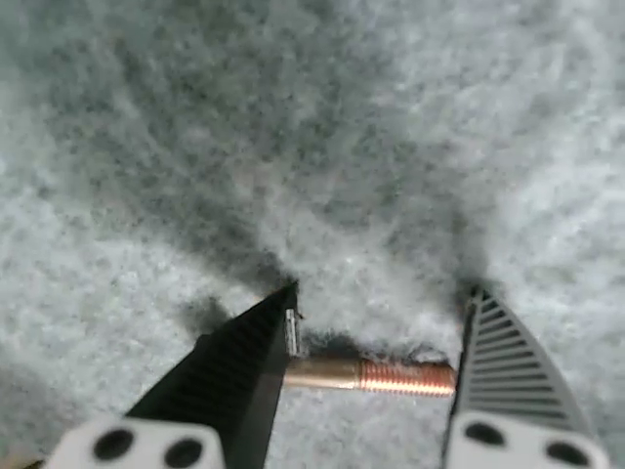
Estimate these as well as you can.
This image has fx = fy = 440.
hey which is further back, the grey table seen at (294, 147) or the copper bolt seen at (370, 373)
copper bolt
